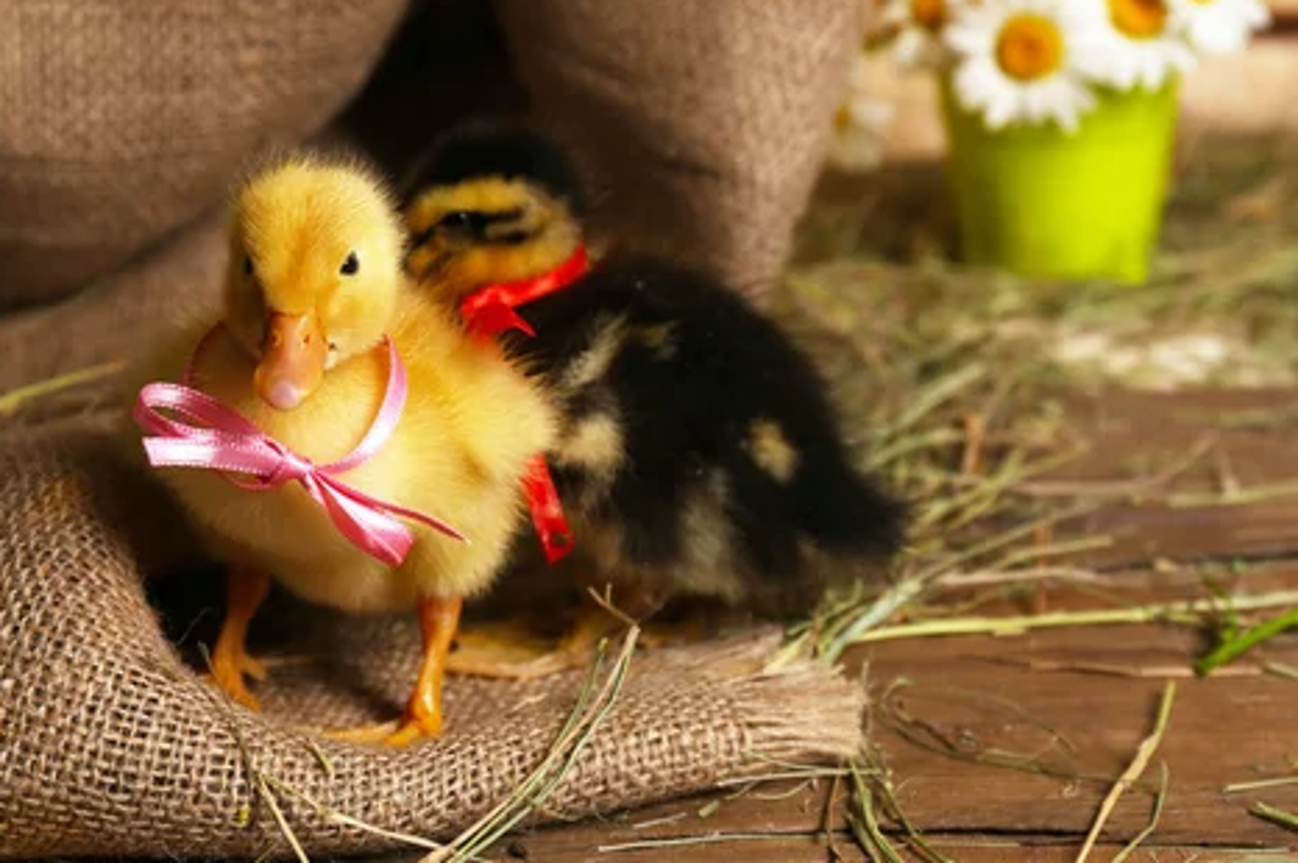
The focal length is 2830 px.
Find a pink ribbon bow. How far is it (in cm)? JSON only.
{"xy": [279, 460], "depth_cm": 61.2}
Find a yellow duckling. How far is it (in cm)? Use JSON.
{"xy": [330, 405], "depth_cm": 62.0}
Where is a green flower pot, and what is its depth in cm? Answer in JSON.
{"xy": [1065, 187], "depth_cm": 98.1}
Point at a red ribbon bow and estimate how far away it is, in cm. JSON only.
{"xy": [499, 321], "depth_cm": 66.7}
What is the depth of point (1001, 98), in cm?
94.2
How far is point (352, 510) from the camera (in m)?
0.615
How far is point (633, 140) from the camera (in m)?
0.814
